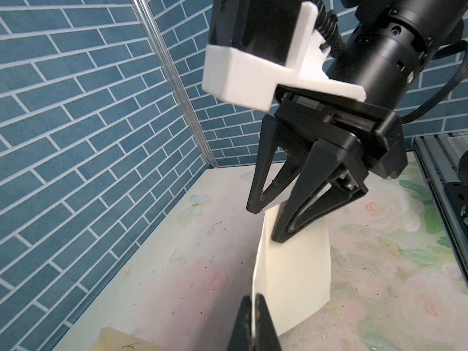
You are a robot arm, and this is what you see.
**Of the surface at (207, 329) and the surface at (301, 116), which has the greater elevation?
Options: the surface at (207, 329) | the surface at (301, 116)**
the surface at (301, 116)

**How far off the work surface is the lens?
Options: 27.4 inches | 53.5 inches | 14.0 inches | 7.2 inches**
14.0 inches

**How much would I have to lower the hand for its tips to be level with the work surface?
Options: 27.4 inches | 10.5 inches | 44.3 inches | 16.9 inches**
10.5 inches

